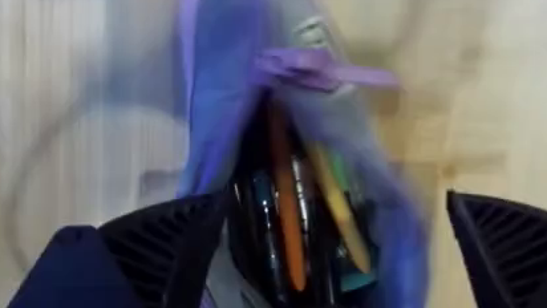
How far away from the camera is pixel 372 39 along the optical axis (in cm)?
28.9

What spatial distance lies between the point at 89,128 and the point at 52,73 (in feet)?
0.114

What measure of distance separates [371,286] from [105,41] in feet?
0.657

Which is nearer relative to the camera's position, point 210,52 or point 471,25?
point 210,52

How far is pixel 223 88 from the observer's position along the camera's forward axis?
22.5cm

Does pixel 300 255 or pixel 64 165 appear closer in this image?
pixel 300 255

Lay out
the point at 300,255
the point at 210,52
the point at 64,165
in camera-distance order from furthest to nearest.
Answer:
the point at 64,165 > the point at 300,255 > the point at 210,52

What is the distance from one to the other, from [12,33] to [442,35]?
0.242 meters

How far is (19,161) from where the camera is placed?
0.295m

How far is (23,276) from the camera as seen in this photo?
0.309 m

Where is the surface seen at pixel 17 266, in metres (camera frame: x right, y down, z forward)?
(-0.150, 0.067, 0.308)

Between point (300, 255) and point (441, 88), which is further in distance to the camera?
point (441, 88)

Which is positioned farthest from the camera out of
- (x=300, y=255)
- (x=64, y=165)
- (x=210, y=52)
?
(x=64, y=165)

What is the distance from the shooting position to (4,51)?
11.07 inches

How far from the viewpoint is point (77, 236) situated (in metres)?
0.148

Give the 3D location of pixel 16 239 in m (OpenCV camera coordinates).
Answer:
(-0.149, 0.050, 0.304)

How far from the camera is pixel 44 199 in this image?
300 mm

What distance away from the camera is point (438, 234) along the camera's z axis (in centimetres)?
31.8

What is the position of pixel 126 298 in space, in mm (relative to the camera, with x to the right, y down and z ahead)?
(-36, 36, 124)

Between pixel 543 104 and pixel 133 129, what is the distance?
0.259 meters

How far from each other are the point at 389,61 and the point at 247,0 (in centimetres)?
11.1

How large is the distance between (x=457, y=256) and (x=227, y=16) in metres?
0.220

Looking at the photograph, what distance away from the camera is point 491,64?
0.295 m
